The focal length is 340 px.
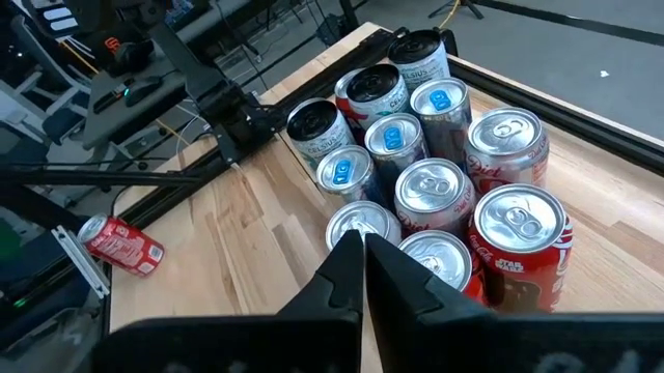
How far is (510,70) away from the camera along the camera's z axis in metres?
1.799

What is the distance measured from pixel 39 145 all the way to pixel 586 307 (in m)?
3.476

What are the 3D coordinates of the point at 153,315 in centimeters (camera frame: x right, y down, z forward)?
(-29.6, 20.7, 53.0)

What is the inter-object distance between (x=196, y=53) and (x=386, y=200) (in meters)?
0.859

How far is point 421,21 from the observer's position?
8.051ft

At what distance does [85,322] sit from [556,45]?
8.486ft

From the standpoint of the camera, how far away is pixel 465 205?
0.254m

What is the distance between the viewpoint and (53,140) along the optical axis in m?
2.581

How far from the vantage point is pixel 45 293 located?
0.671 metres

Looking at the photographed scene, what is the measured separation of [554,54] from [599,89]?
356mm

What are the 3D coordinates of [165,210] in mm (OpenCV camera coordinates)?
(-359, 52, 692)

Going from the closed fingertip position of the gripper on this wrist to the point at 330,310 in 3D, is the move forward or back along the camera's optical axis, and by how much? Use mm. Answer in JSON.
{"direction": "back", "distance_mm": 50}

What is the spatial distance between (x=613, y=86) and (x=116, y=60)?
6.657ft

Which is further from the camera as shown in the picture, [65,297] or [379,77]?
[65,297]

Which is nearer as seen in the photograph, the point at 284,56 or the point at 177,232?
the point at 177,232

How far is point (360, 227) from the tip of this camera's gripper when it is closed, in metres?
0.159

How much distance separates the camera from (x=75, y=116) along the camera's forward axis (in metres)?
2.549

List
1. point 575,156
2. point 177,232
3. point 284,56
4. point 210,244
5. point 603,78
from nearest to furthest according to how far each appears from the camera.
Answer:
point 575,156
point 210,244
point 177,232
point 603,78
point 284,56

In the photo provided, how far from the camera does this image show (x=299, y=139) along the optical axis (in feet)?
1.045

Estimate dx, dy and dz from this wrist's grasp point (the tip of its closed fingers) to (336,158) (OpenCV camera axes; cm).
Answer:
(-1.2, -4.4, 20.2)

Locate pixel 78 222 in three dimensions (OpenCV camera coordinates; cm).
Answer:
(-49.0, 6.9, 62.5)

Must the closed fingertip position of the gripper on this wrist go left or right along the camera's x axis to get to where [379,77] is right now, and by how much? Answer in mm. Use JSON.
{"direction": "right", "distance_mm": 29}

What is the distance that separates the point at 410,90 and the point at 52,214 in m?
0.652

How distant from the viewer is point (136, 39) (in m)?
1.158

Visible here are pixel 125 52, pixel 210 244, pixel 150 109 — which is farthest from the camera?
pixel 125 52

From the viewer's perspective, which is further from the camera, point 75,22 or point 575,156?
point 575,156

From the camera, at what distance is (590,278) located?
1.075 ft
